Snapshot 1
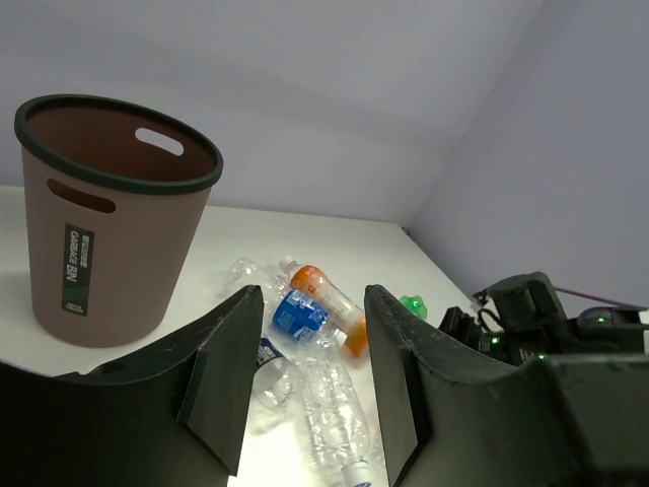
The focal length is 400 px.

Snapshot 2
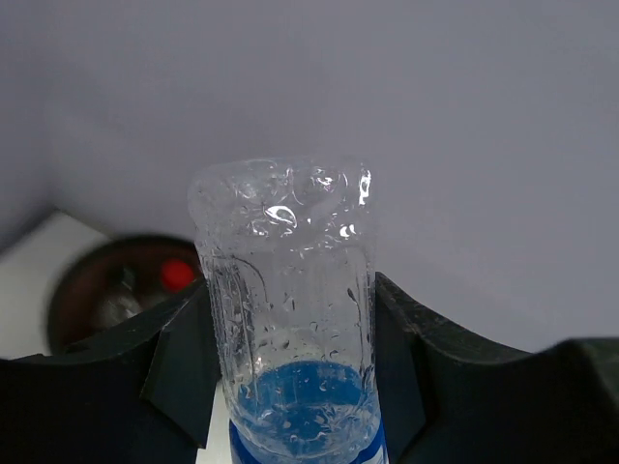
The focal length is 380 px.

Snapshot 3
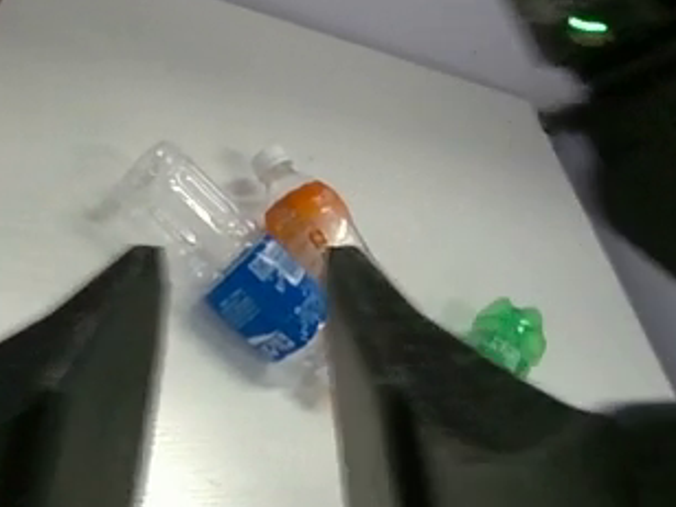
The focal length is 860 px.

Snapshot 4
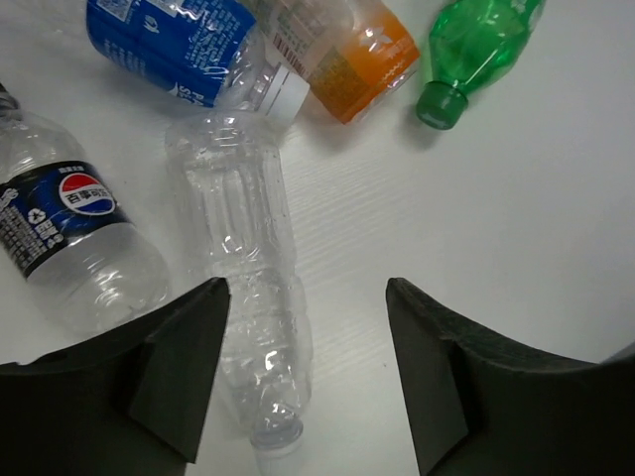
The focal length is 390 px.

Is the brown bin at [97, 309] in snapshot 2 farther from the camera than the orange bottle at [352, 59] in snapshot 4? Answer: yes
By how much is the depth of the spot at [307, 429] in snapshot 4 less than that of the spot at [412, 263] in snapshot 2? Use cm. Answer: 28.2
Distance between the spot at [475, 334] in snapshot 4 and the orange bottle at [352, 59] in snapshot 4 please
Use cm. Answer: 17.6
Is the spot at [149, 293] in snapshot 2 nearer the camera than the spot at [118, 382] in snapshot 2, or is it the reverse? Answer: spot at [118, 382] in snapshot 2
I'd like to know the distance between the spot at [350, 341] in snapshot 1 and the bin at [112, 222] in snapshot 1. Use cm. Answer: 39.6
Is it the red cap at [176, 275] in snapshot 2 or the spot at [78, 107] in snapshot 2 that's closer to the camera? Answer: red cap at [176, 275] in snapshot 2
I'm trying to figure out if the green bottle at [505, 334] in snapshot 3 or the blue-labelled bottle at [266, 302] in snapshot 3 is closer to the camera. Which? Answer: blue-labelled bottle
